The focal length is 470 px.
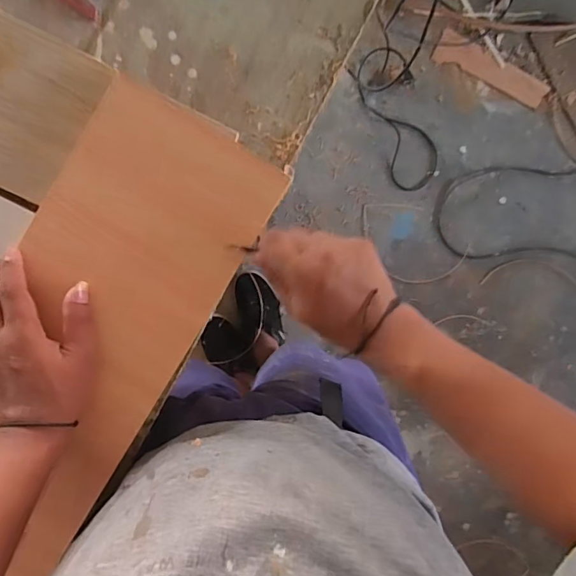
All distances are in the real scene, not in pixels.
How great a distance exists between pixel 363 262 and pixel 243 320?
0.86 m

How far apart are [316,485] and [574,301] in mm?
1273

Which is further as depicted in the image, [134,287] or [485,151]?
[485,151]

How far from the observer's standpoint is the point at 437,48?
1.25 metres

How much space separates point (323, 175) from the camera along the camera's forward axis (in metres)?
1.24

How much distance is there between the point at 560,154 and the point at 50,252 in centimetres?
134.2

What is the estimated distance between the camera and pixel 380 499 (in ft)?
1.15

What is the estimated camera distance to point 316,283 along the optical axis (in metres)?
0.36

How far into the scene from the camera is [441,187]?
1279 millimetres

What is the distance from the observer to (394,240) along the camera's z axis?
1277mm

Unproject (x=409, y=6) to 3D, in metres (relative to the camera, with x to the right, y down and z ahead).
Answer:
(0.307, -0.714, 1.203)

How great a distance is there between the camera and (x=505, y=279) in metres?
1.29

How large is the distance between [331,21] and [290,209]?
81.6 centimetres

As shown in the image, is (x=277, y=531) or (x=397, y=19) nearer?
(x=277, y=531)

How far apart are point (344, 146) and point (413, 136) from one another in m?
0.19

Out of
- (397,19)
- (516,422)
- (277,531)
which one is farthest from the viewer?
(397,19)

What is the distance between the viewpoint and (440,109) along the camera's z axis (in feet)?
4.08

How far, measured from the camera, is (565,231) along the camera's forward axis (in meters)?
1.30

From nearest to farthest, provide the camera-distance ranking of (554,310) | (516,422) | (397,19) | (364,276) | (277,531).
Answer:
1. (277,531)
2. (516,422)
3. (364,276)
4. (397,19)
5. (554,310)

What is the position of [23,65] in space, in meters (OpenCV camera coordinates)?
(-0.220, -0.185, 0.395)

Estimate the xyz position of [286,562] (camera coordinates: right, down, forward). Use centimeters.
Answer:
(-0.1, 16.0, 27.7)

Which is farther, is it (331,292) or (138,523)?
(331,292)

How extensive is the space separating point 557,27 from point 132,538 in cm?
150.7
